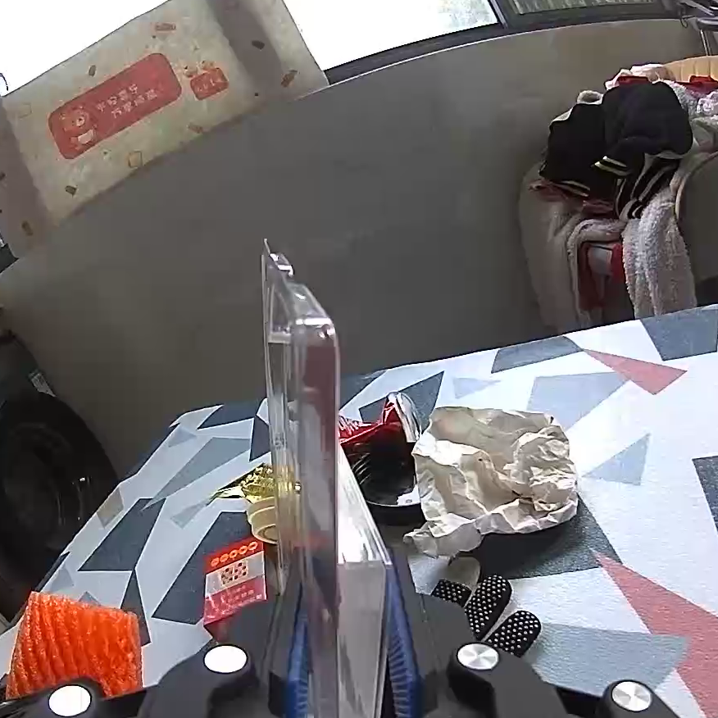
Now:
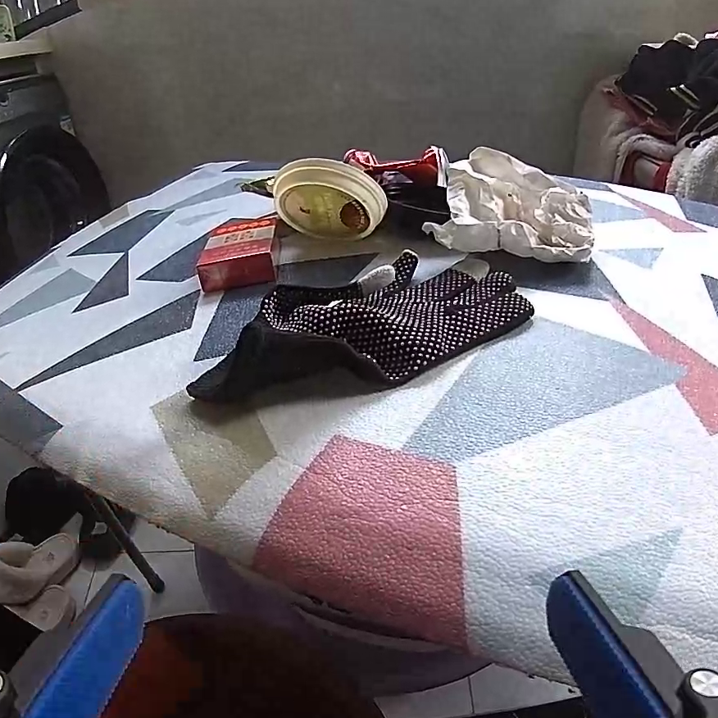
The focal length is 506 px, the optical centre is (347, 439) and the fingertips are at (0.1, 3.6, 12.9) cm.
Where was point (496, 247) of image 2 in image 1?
[481, 541]
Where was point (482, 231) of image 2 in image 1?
[463, 535]
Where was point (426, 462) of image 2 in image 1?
out of view
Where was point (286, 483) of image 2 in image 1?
out of view
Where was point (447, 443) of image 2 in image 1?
out of view
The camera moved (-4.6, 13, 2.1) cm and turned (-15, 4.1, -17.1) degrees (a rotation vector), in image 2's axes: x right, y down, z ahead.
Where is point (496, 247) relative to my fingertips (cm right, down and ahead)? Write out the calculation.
Same point in image 1: (481, 541)
Lens distortion: too large to triangulate
Estimated depth: about 31.1 cm
Right of the camera: about 10.0 cm
Down from the camera: about -12.8 cm
From the fingertips = (right, down, depth) - fingertips = (10.0, -12.8, 31.1) - (0.1, 3.6, 12.9) = (9.9, -16.4, 18.2) cm
Would closing now pinch that exact spot? no
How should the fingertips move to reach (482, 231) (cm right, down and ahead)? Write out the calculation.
Same point in image 1: (463, 535)
Lens distortion: too large to triangulate
Estimated depth: about 30.3 cm
Right of the camera: about 8.8 cm
Down from the camera: about -13.6 cm
From the fingertips = (right, down, depth) - fingertips = (8.8, -13.6, 30.3) - (0.1, 3.6, 12.9) = (8.7, -17.2, 17.4) cm
Would closing now pinch that exact spot? no
